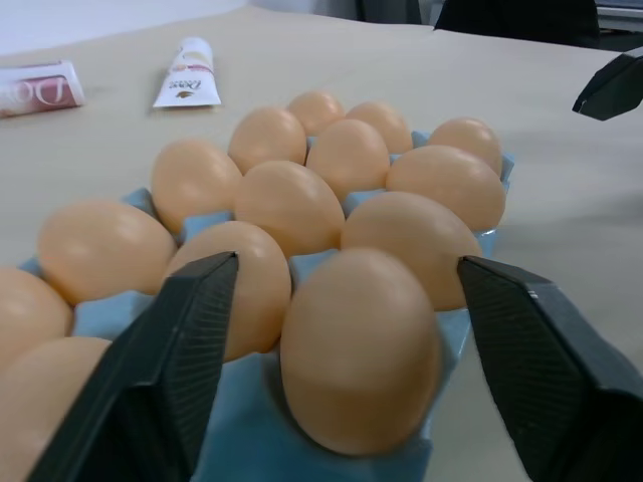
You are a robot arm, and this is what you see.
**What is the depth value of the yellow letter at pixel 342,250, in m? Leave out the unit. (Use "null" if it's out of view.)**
null

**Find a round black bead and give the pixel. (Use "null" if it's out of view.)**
null

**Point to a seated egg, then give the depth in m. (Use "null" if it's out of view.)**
359,350, 0.087 meters

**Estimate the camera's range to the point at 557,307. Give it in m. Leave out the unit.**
0.069

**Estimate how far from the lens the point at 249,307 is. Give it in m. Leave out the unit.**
0.105

